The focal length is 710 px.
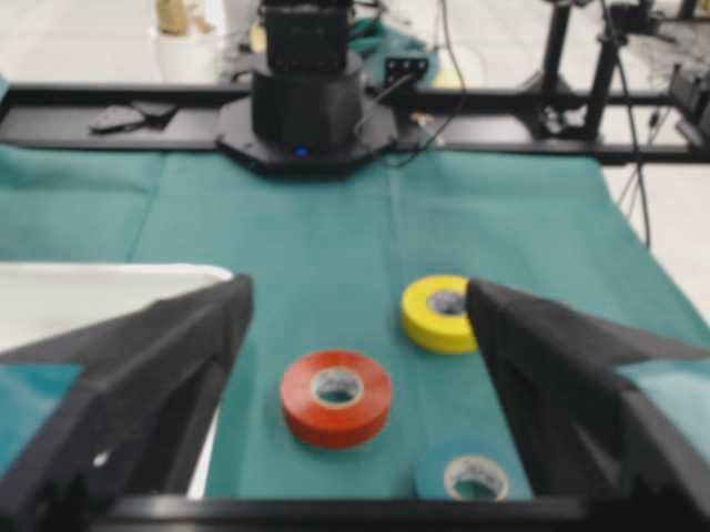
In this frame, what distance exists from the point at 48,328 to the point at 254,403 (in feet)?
0.598

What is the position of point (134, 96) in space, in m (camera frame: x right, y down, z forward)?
(-0.275, -0.217, 0.930)

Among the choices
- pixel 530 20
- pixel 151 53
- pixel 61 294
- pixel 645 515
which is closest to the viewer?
pixel 645 515

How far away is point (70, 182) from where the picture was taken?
740mm

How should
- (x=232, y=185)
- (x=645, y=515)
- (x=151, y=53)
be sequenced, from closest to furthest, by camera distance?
(x=645, y=515), (x=232, y=185), (x=151, y=53)

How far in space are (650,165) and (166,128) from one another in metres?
0.621

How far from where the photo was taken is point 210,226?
67.3 cm

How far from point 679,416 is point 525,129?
0.844 metres

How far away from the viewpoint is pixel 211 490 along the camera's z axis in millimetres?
423

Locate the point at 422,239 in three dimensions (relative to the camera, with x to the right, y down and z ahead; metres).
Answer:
(0.074, -0.020, 0.666)

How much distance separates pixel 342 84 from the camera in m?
0.758

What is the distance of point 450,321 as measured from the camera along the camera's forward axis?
0.526 m

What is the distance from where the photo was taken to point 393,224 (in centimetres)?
68.6

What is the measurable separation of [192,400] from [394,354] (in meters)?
0.401

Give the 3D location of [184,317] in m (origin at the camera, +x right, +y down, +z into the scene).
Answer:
(-0.028, 0.010, 0.127)

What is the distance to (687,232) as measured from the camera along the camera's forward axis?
39.63 inches

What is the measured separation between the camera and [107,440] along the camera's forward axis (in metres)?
0.094

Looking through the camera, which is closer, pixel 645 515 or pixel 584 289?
pixel 645 515

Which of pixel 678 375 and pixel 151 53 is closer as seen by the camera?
pixel 678 375

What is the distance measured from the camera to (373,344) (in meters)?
0.538

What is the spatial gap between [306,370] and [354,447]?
0.062 m

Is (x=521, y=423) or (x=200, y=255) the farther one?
(x=200, y=255)
